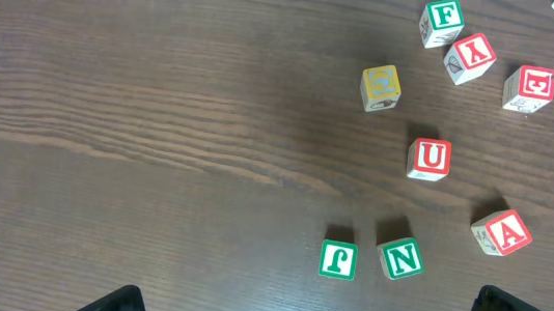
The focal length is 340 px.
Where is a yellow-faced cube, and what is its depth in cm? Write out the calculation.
Location: (380, 82)
Edges: (377, 68), (383, 108)
Span in pixels = √((383 - 377)² + (108 - 68)²) = 40 px
Physical span ≈ 3.7 cm
Distance = focal length × physical span / span in pixels = 340 × 3.7 / 40 = 31.4 cm
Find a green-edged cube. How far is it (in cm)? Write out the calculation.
Location: (338, 252)
Edges: (320, 257), (356, 263)
Span in pixels = √((356 - 320)² + (263 - 257)²) = 36 px
Physical span ≈ 3.1 cm
Distance = focal length × physical span / span in pixels = 340 × 3.1 / 36 = 29.3 cm
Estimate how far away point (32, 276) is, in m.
0.333
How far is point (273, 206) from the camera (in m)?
0.329
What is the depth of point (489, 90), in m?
0.333
